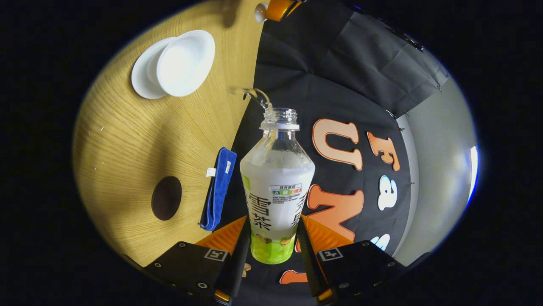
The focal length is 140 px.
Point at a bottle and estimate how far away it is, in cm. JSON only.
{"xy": [276, 165], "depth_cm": 8.4}
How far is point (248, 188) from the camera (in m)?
0.095
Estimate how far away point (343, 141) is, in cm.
63.1
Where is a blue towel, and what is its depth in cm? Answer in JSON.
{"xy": [210, 211], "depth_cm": 40.1}
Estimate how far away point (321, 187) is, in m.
0.535
